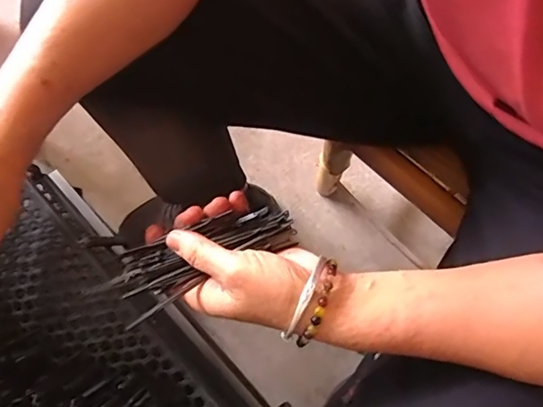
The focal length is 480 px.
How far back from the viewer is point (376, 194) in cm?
80.7

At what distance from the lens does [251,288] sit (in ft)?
0.99

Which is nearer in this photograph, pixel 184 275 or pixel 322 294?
pixel 322 294

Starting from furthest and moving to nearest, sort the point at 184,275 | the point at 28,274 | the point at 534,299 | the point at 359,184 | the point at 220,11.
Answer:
1. the point at 359,184
2. the point at 220,11
3. the point at 28,274
4. the point at 184,275
5. the point at 534,299

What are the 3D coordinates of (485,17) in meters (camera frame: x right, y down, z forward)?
(0.123, -0.107, 0.278)

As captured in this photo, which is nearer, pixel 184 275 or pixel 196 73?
pixel 184 275

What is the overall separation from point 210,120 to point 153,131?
0.06 meters

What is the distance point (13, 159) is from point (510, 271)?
33.1 centimetres

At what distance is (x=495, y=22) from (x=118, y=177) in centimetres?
68.6

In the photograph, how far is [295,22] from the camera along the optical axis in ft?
1.40

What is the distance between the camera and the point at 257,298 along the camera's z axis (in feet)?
1.00

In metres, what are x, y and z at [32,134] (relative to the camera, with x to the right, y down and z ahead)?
(-0.158, -0.046, 0.320)

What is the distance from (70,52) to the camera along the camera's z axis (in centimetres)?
31.9

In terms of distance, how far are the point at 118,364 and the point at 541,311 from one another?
11.32 inches

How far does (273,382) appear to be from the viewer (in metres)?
0.78

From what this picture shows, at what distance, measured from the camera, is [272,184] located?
81.4 cm

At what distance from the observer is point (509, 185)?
1.366ft

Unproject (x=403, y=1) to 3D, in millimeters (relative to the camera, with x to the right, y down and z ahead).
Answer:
(115, -176, 422)

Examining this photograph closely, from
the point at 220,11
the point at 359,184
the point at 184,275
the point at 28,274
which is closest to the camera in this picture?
the point at 184,275

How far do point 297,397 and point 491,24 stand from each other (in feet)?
2.09

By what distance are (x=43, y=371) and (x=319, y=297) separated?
0.21 meters

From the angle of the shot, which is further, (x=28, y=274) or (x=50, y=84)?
(x=28, y=274)

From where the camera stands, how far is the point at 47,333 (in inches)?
14.70
